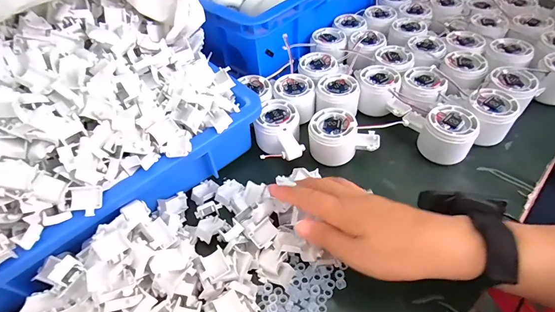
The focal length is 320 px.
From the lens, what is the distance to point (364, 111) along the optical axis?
1.501ft

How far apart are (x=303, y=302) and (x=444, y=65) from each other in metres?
0.38

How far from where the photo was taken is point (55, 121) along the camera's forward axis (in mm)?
275

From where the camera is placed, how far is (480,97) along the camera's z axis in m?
0.40

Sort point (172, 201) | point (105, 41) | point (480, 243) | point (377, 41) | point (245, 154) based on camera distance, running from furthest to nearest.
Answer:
point (377, 41) > point (245, 154) > point (172, 201) > point (105, 41) > point (480, 243)

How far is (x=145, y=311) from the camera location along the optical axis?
0.854 ft

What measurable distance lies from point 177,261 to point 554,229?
1.046 ft

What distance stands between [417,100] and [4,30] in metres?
0.46

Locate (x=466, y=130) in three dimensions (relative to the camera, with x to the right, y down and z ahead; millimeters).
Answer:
(221, -30, 370)

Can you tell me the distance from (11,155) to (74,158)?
2.11 inches

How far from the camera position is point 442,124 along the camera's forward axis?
1.228 feet

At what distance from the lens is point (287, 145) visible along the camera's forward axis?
387 millimetres

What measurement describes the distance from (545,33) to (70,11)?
63.7 cm

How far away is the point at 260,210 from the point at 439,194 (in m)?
0.18

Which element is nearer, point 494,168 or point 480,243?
point 480,243

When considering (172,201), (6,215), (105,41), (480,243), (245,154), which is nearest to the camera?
(480,243)

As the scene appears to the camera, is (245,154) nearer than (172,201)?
No

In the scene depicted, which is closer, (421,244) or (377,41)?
(421,244)

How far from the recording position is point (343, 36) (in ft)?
1.70

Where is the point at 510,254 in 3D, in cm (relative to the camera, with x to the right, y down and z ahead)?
(17.0, 7.2, 23.1)

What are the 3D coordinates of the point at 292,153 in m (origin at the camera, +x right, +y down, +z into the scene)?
(0.018, -0.003, 0.387)

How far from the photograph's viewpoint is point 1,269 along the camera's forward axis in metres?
0.26

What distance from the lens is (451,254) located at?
23.7 cm
